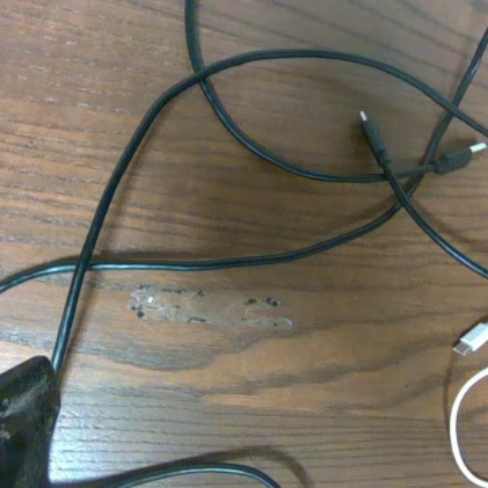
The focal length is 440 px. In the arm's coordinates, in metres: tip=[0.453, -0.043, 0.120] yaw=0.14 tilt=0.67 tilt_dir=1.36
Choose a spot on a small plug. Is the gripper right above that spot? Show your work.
Small plug: pixel (453, 161)
Going straight down, the gripper lands at: (202, 361)
Error right in the image ≈ 0.140 m
Error up in the image ≈ 0.114 m
Image right, in the arm's axes = (cos(yaw), sin(yaw)) = (cos(0.14), sin(0.14)) = (0.990, 0.140)
Image up, in the arm's axes = (-sin(yaw), cos(yaw)) = (-0.140, 0.990)
Move = error right · image right + error up · image up = 0.140 · (0.990, 0.140) + 0.114 · (-0.140, 0.990) = (0.123, 0.132) m
Target = tip + move = (0.453, -0.043) + (0.123, 0.132) = (0.576, 0.089) m
Length of the move = √(0.123² + 0.132²) = 0.180 m
Lined up (within 0.02 m)? 0.180 ≥ 0.02, so no
